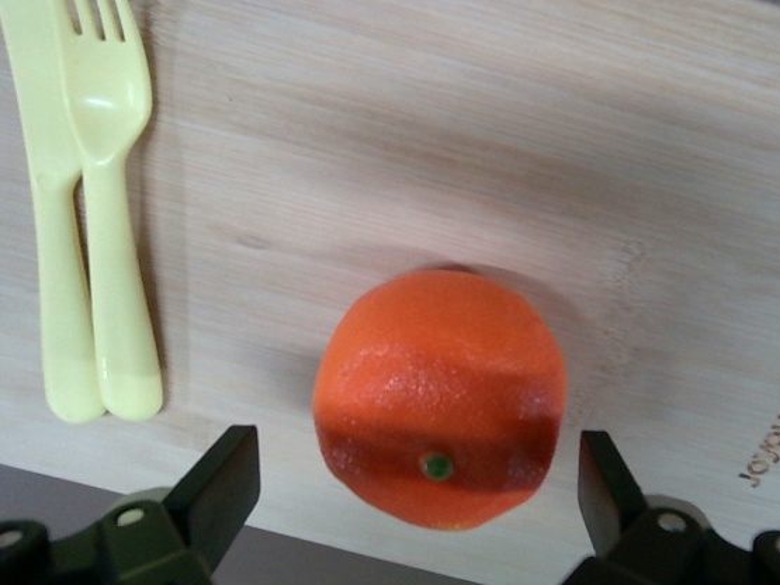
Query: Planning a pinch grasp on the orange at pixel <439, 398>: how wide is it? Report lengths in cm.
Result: 6.8 cm
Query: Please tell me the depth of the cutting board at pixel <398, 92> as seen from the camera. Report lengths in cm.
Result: 16.2 cm
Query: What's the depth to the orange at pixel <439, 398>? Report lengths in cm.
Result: 13.8 cm
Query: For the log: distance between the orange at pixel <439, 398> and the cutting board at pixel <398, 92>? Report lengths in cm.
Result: 8.9 cm
